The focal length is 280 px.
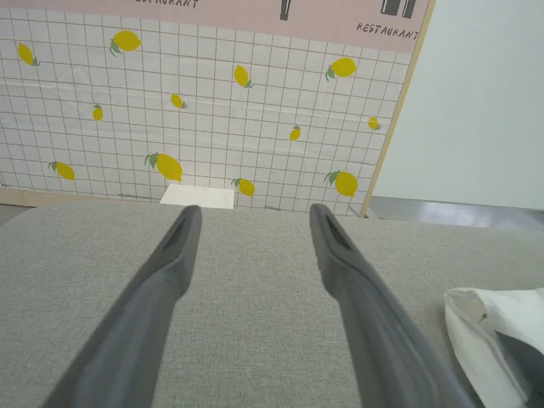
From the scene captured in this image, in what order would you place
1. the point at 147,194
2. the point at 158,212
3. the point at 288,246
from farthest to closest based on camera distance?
the point at 147,194
the point at 158,212
the point at 288,246

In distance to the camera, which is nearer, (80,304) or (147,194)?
(80,304)

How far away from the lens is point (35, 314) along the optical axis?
0.730 feet

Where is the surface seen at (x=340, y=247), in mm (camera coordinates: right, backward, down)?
(26, -112, 17)

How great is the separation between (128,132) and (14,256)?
62.5 centimetres

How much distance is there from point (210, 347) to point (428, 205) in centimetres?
130.2

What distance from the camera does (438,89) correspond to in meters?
1.022

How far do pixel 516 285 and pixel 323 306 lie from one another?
10.08 inches

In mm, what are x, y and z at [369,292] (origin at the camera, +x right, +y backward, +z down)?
(31, -94, 28)

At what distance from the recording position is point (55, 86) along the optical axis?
2.379 feet

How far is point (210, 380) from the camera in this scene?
7.99 inches

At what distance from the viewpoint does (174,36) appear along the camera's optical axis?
70.4cm

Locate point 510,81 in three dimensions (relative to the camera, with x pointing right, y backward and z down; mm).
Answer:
(856, -1034, -441)

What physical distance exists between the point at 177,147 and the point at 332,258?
2.752 feet

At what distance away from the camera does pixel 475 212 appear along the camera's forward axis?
1340 mm

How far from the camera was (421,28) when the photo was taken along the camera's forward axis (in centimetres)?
76.9

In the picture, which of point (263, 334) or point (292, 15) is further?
point (292, 15)

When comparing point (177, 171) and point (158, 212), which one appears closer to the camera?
point (158, 212)

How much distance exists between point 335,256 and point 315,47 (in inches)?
31.44

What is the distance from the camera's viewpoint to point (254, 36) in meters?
0.729

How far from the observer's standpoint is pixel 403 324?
8.1 centimetres

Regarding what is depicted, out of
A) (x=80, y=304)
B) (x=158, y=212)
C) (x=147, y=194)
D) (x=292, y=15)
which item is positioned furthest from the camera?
(x=147, y=194)

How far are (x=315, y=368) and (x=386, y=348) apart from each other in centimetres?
17.1
